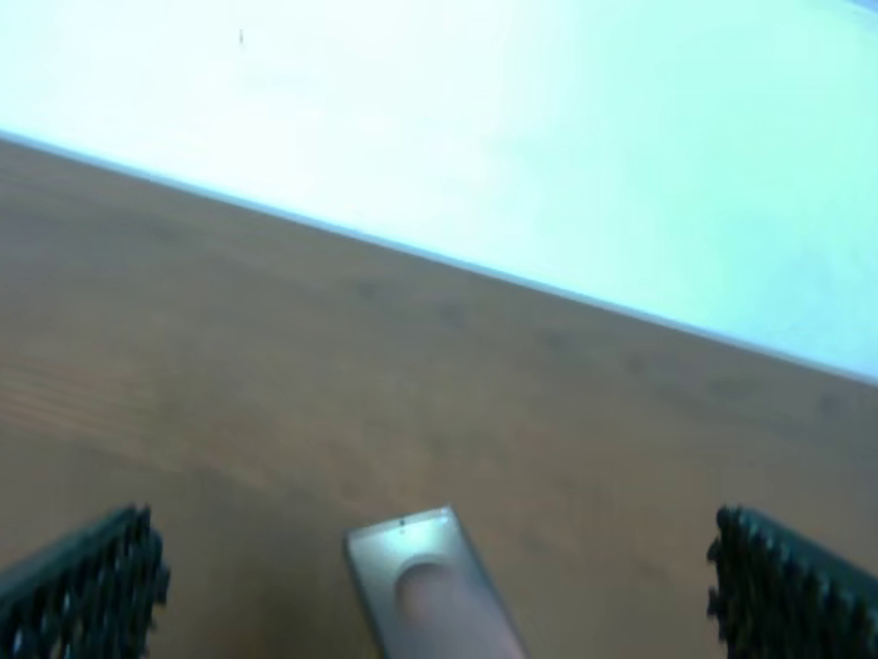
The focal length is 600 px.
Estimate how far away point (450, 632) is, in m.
0.33
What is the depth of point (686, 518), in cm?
46.2
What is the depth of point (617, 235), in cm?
65.2
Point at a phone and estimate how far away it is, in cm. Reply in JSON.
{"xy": [436, 612], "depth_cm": 33.5}
